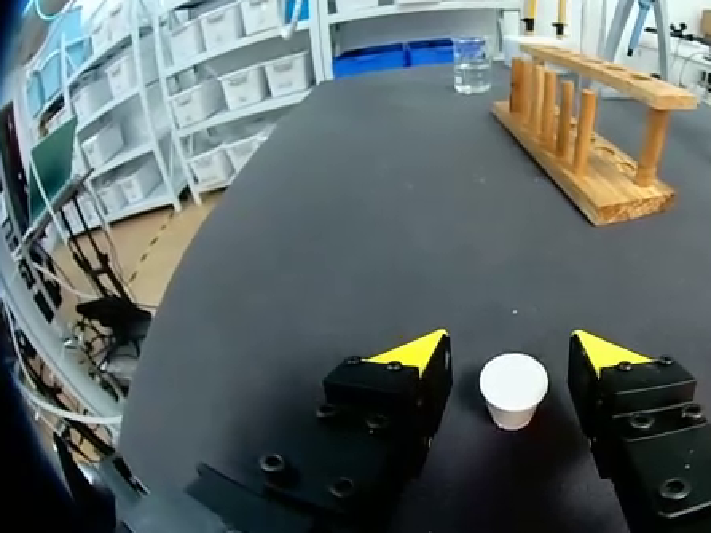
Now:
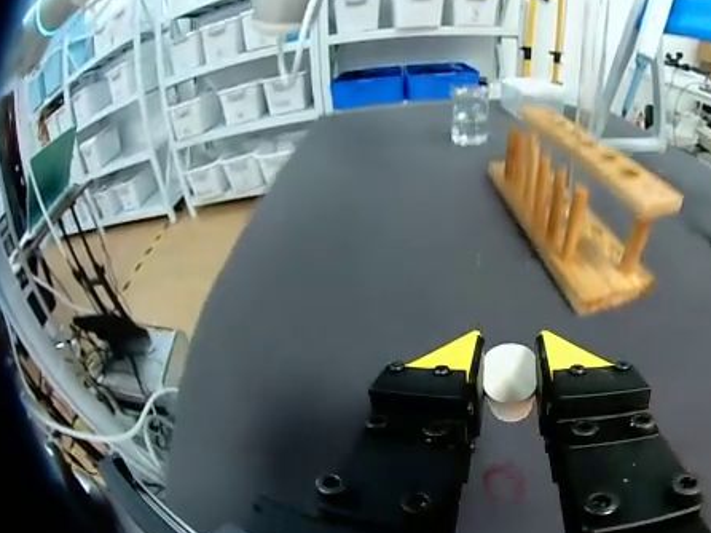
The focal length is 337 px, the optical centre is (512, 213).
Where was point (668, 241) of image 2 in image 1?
[684, 167]
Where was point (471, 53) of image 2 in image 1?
[472, 27]
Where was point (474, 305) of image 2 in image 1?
[477, 218]
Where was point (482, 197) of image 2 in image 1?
[486, 133]
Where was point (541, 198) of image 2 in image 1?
[548, 119]
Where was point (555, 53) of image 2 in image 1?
[558, 25]
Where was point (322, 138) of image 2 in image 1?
[320, 100]
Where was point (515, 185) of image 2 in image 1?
[521, 115]
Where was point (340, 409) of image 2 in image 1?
[319, 329]
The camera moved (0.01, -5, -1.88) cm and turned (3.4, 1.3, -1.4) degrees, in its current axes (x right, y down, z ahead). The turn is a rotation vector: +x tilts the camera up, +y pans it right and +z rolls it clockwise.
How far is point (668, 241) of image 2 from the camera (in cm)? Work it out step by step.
Match in image 1: (684, 167)
Lens distortion: too large to triangulate
Estimated depth ≈ 31.0 cm
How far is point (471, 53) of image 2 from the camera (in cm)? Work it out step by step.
Match in image 1: (472, 27)
Lens distortion: too large to triangulate
Estimated depth ≈ 226.6 cm
